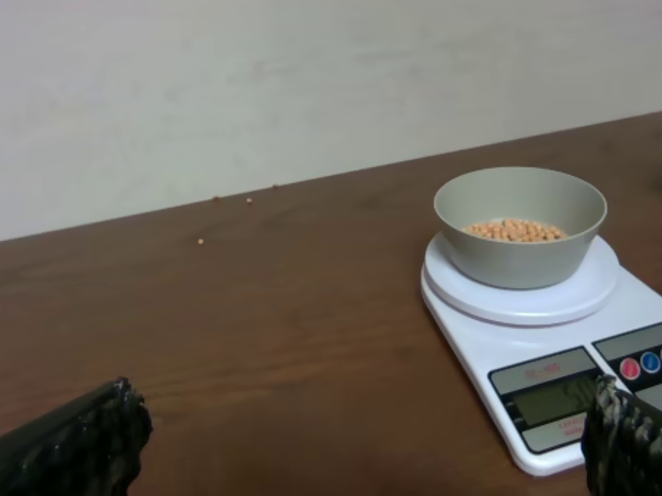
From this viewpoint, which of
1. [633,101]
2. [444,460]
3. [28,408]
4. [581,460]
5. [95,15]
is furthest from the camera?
[633,101]

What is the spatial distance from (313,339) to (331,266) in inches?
3.89

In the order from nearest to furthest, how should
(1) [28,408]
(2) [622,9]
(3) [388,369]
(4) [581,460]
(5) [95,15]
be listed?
1. (4) [581,460]
2. (3) [388,369]
3. (1) [28,408]
4. (5) [95,15]
5. (2) [622,9]

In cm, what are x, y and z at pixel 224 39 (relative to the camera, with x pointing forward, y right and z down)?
(52.7, -11.7, -23.1)

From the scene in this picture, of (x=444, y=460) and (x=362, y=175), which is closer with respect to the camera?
(x=444, y=460)

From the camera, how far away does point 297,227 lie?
518 millimetres

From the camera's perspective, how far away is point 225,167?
595 mm

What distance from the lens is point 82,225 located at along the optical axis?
59.4 cm

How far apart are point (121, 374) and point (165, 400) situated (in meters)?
0.05

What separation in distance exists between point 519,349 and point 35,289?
454 mm

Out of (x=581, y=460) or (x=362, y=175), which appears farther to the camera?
(x=362, y=175)

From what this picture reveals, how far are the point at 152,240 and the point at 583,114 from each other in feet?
1.99

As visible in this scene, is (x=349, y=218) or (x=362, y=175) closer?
(x=349, y=218)

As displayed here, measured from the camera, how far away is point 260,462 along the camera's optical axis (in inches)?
10.85

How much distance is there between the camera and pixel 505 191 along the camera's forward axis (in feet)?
1.23

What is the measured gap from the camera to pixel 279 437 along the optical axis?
0.945 feet

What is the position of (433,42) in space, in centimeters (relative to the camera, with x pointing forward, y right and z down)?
(56.7, 12.6, -25.3)

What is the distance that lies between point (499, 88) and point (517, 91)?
28 mm

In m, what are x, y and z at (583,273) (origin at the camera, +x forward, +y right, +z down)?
(0.317, 0.178, 0.018)

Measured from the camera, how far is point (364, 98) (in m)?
0.58

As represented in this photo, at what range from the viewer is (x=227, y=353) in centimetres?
36.0

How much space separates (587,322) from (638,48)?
526 mm

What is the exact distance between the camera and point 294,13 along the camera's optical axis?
526 mm
